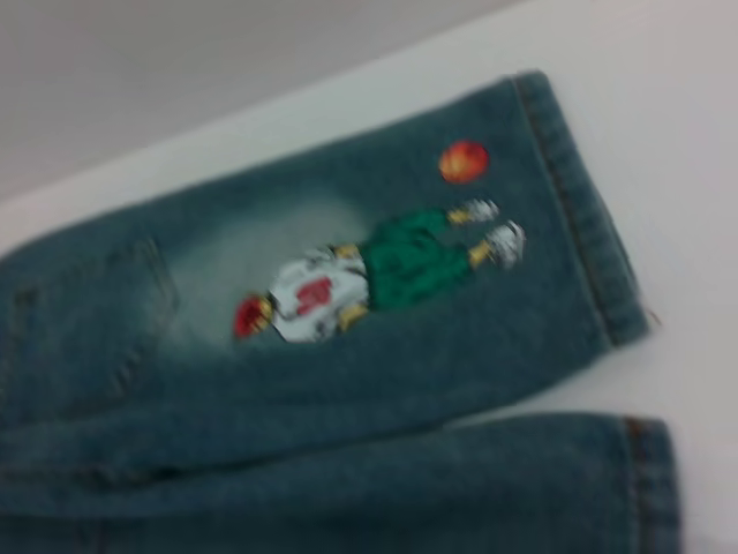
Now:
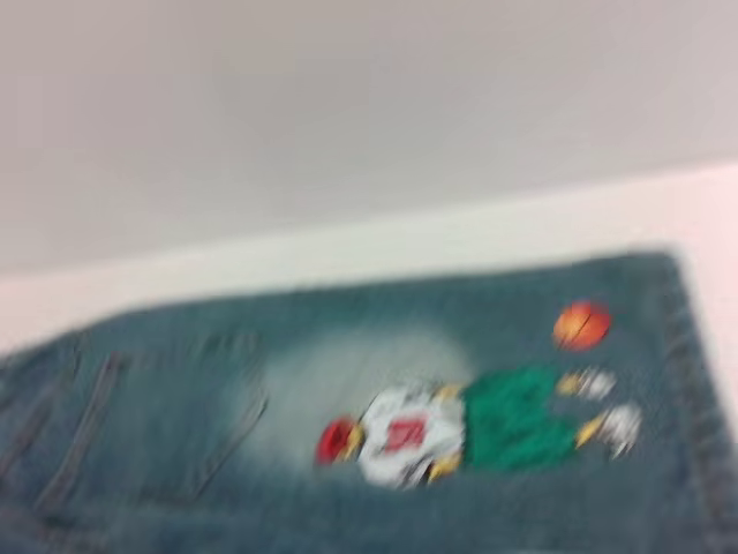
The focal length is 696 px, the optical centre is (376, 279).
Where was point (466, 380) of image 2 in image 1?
[363, 235]
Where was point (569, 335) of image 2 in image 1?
[455, 171]
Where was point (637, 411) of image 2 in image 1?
[521, 224]
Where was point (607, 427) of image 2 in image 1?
[496, 244]
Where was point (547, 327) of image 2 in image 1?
[433, 168]
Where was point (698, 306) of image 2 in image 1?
[567, 118]
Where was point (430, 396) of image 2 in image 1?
[330, 257]
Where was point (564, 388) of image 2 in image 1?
[453, 220]
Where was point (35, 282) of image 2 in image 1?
out of view
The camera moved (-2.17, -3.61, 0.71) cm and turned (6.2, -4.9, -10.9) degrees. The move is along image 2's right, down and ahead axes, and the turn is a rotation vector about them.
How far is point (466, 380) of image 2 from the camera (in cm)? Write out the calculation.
In image 1: (363, 235)
Lens distortion: small
Without the rotation = (363, 235) rotated by (-6.2, 4.9, 10.9) degrees = (424, 314)
Disparity in y = 314 - 380 = -66 px
Pixels from centre = 314 - 279 = 35 px
Depth = (focal length * move down - pixels from centre * move ahead) / disparity = (696 * (-3.61) - 35 * 0.71) / (-66) = (-2512.56 - 24.85) / (-66) = -2537.41 / (-66) = 38.4 cm
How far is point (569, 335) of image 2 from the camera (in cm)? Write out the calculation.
In image 1: (455, 171)
Lens distortion: small
Without the rotation = (455, 171) rotated by (-6.2, 4.9, 10.9) degrees = (527, 268)
Disparity in y = 268 - 335 = -67 px
Pixels from centre = 268 - 279 = -11 px
Depth = (focal length * move down - pixels from centre * move ahead) / disparity = (696 * (-3.61) - (-11) * 0.71) / (-67) = (-2512.56 - (-7.81)) / (-67) = -2504.75 / (-67) = 37.4 cm
